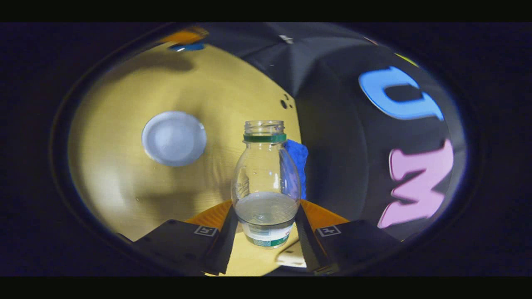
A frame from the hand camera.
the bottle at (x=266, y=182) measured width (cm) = 5.6
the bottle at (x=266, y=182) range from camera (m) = 0.099
